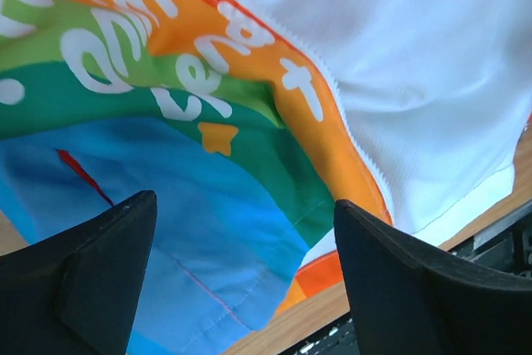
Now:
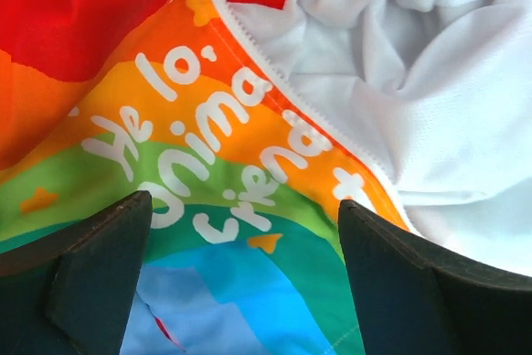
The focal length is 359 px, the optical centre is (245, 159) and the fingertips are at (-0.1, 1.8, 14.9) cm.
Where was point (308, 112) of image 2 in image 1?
[247, 5]
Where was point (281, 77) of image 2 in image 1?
out of view
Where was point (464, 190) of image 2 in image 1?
[401, 96]
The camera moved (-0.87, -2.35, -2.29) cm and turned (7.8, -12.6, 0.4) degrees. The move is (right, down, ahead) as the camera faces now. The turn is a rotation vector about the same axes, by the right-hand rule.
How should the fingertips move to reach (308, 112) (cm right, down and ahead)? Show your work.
Same point in image 1: (247, 5)
Lens distortion: small
Without the rotation = (247, 5) rotated by (-7.8, 12.6, -0.4) degrees = (325, 57)
Parallax in y = 57 - 112 = -55 px
Pixels from centre = 57 - 159 = -102 px
Depth = (focal length · move down - pixels from centre · move ahead) / parallax = (359 · (-2.35) - (-102) · (-2.29)) / (-55) = (-843.65 - 233.58) / (-55) = -1077.23 / (-55) = 19.6 cm
Right of the camera = (x - centre x) · depth / focal length = (308 - 245) · 19.6 / 359 = 3.4 cm
Down from the camera = (y - centre y) · depth / focal length = (112 - 159) · 19.6 / 359 = -2.6 cm
From the fingertips = (right, down, depth) - fingertips = (3.4, -2.6, 19.6) - (-0.1, 1.8, 14.9) = (3.5, -4.4, 4.7) cm
Would closing now pinch that exact spot? no
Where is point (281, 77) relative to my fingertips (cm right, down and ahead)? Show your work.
Same point in image 1: out of view, so can't triangulate
Estimated depth ≈ 19.4 cm
Right of the camera = (x - centre x) · depth / focal length = (281 - 245) · 19.4 / 359 = 1.9 cm
Down from the camera = (y - centre y) · depth / focal length = (77 - 159) · 19.4 / 359 = -4.4 cm
From the fingertips = (right, down, depth) - fingertips = (1.9, -4.4, 19.4) - (-0.1, 1.8, 14.9) = (2.0, -6.2, 4.5) cm
Would closing now pinch that exact spot? no
